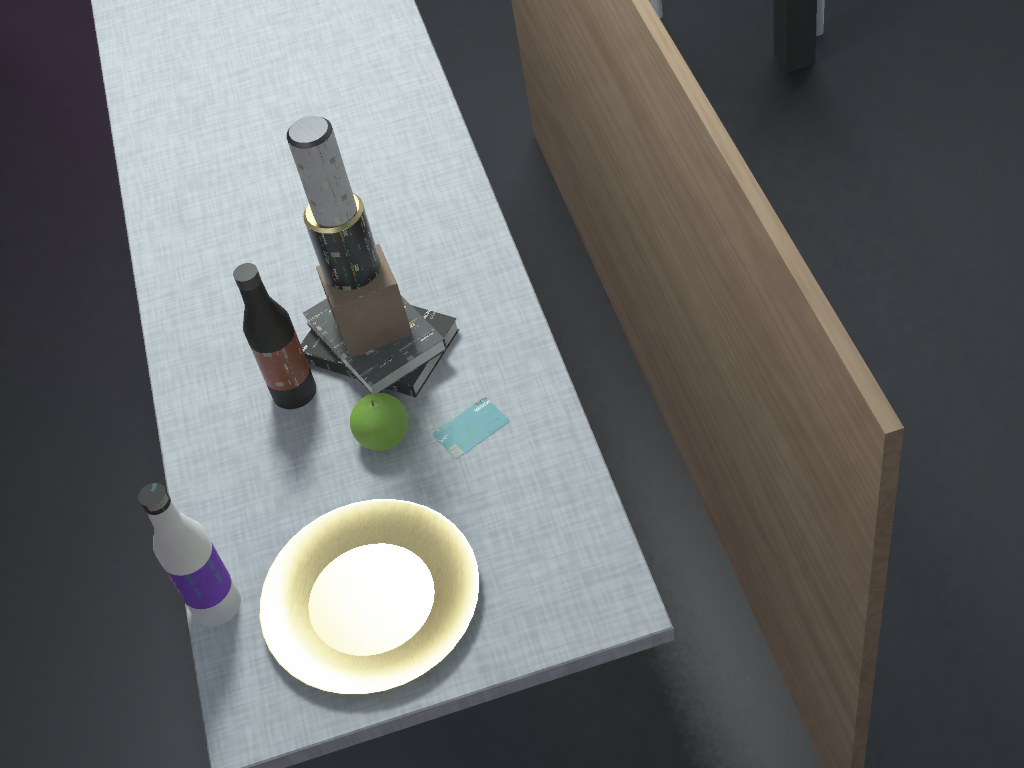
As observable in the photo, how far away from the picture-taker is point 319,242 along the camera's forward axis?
1.735 meters

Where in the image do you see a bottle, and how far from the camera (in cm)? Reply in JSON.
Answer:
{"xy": [274, 342], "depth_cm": 178.2}

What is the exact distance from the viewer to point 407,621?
1.654 meters

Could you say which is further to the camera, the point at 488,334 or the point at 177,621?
the point at 177,621

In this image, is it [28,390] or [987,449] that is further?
[28,390]

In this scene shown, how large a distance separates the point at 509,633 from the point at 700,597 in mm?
856

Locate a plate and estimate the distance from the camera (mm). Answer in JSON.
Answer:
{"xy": [369, 596], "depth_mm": 1682}

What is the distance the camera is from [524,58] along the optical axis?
9.833ft

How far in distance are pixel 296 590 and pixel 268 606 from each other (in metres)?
0.038

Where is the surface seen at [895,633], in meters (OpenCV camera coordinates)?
(0.620, 0.404, 2.329)

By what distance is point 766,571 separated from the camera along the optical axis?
7.149ft

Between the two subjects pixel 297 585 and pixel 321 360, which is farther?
pixel 321 360

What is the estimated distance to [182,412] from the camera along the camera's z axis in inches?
75.04

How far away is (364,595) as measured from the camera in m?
1.684

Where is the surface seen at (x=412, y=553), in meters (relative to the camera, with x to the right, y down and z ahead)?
(-0.118, 0.201, 1.711)

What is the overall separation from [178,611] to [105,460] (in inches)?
15.83

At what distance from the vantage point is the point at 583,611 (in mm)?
1635

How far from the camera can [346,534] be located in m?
1.735

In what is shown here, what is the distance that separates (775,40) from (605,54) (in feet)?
3.820
